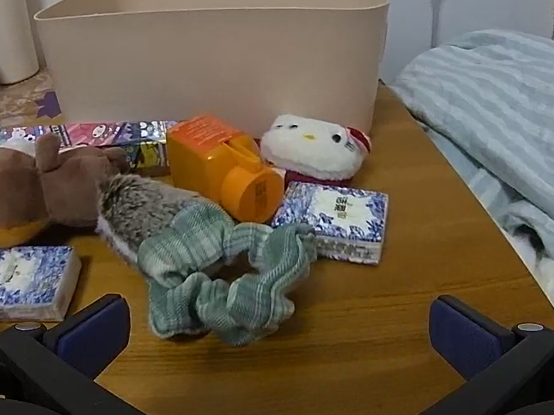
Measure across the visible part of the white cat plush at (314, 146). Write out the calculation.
Actual size ≈ 4.4 cm
Edges: (308, 182), (319, 119)
Size in pixels = √((319 - 308)² + (182 - 119)²) = 64 px
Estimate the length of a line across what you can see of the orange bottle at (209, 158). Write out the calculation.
Actual size ≈ 8.6 cm
Edges: (166, 134), (282, 199)
Size in pixels = √((282 - 166)² + (199 - 134)²) = 133 px
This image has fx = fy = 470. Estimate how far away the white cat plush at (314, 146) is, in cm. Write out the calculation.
Distance = focal length × actual size / size in pixels = 470 × 4.4 / 64 = 32.3 cm
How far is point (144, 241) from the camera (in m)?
0.225
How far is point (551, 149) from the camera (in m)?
0.371
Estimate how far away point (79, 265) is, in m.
0.261
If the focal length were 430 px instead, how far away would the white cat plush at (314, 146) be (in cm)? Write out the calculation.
Distance = focal length × actual size / size in pixels = 430 × 4.4 / 64 = 29.6 cm
